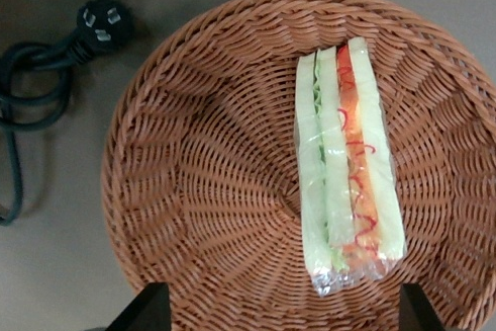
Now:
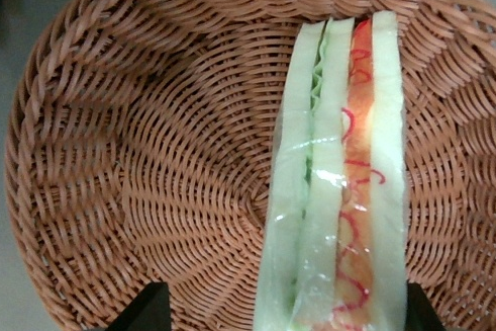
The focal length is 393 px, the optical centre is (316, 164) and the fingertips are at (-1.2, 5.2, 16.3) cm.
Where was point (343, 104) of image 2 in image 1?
[338, 106]
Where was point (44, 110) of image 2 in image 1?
[126, 152]
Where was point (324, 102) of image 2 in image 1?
[325, 107]
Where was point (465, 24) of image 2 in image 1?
[412, 37]
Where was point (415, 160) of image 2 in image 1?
[403, 142]
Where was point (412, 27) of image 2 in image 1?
[378, 45]
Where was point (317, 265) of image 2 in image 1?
[339, 210]
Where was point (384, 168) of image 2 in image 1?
[373, 142]
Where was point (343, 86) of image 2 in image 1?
[336, 94]
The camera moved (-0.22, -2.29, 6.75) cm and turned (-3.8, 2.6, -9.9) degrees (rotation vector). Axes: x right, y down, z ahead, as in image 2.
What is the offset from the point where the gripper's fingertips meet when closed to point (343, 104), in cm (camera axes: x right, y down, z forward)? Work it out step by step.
In image 1: (338, 106)
Lens distortion: small
Corrected for the turn = (338, 106) rotated by (3.8, -2.6, 9.9) degrees = (332, 83)
Parallax in y = 83 − 104 = -21 px
Pixels from centre = 83 − 164 = -81 px
Depth = (focal length × move down − pixels from centre × move ahead) ÷ parallax = (393 × (-2.29) − (-81) × 6.75) ÷ (-21) = (-899.97 − (-546.75)) ÷ (-21) = -353.22 ÷ (-21) = 16.8 cm
Right of the camera = (x − centre x) × depth ÷ focal length = (343 − 316) × 16.8 ÷ 393 = 1.2 cm
Down from the camera = (y − centre y) × depth ÷ focal length = (104 − 164) × 16.8 ÷ 393 = -2.6 cm
Offset = (right, down, depth) − fingertips = (1.2, -2.6, 16.8) − (-1.2, 5.2, 16.3) = (2.4, -7.8, 0.5) cm
Would the fingertips close on that exact spot? no
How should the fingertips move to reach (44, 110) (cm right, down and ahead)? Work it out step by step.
In image 1: (126, 152)
Lens distortion: small
Corrected for the turn = (126, 152) rotated by (3.8, -2.6, 9.9) degrees = (109, 90)
Parallax in x = 109 − 44 = 65 px
Pixels from centre = 109 − 316 = -207 px
Depth = (focal length × move right − pixels from centre × move ahead) ÷ parallax = (393 × (-0.22) − (-207) × 6.75) ÷ 65 = (-86.46 − (-1397.25)) ÷ 65 = 1310.79 ÷ 65 = 20.2 cm
Right of the camera = (x − centre x) × depth ÷ focal length = (44 − 316) × 20.2 ÷ 393 = -14.0 cm
Down from the camera = (y − centre y) × depth ÷ focal length = (110 − 164) × 20.2 ÷ 393 = -2.8 cm
Offset = (right, down, depth) − fingertips = (-14.0, -2.8, 20.2) − (-1.2, 5.2, 16.3) = (-12.8, -8.0, 3.9) cm
Would the fingertips close on that exact spot? no
